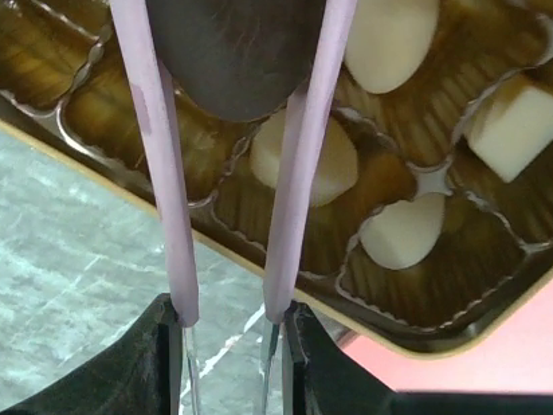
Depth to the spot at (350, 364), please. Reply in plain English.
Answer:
Its depth is about 3.7 inches.
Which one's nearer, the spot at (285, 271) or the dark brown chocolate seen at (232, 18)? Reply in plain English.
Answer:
Going with the dark brown chocolate seen at (232, 18).
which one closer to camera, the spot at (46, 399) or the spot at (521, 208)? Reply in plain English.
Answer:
The spot at (46, 399) is closer.
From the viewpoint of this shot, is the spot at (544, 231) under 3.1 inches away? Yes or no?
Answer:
no
